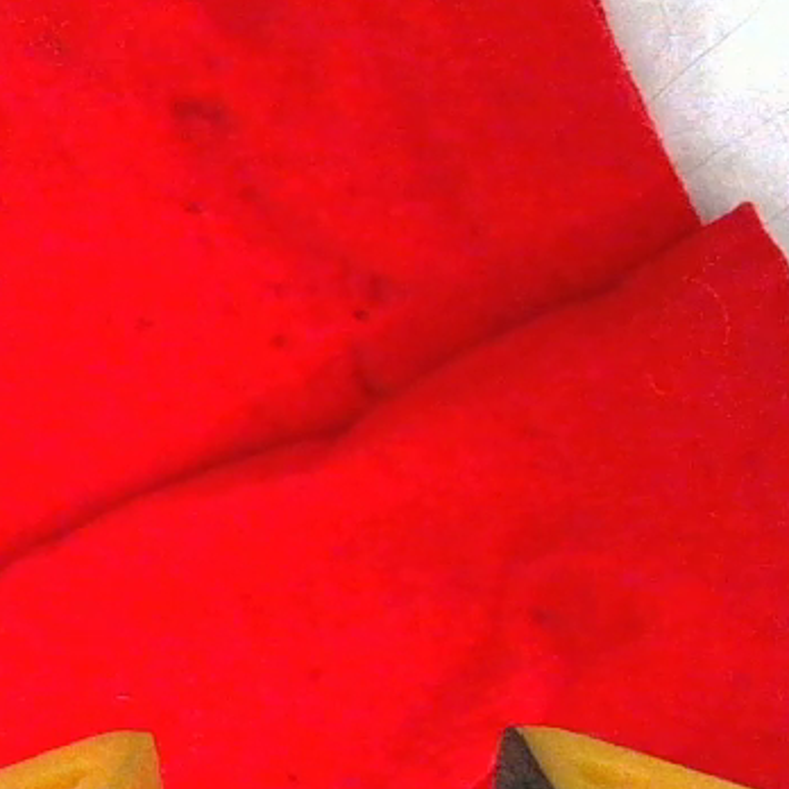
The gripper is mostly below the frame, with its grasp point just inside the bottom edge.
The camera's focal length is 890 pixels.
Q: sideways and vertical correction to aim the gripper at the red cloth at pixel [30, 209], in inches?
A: Move 2.3 in to the left and 1.4 in up to align with the red cloth at pixel [30, 209].
